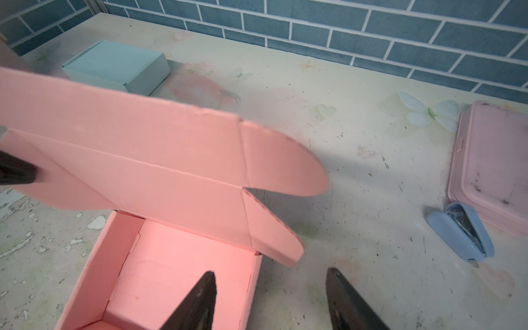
- Suppose the picture is shown in a mirror. Does the pink case at 488,176 then appear on the right?
- No
- If you cut the photo in half but wanted to keep the lid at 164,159, which half would you keep, left or right?
- Left
